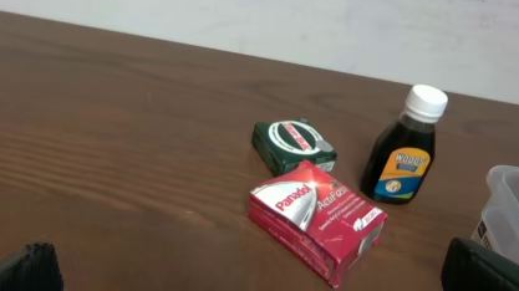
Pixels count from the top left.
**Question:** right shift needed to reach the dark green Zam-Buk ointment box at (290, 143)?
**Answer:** yes

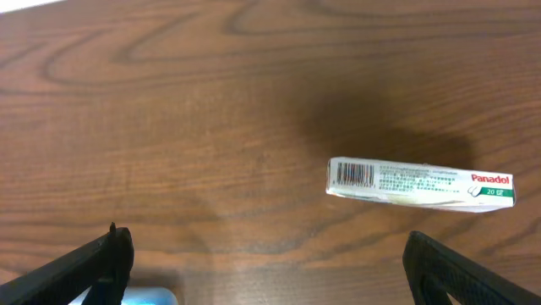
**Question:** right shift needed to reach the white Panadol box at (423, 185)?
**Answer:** yes

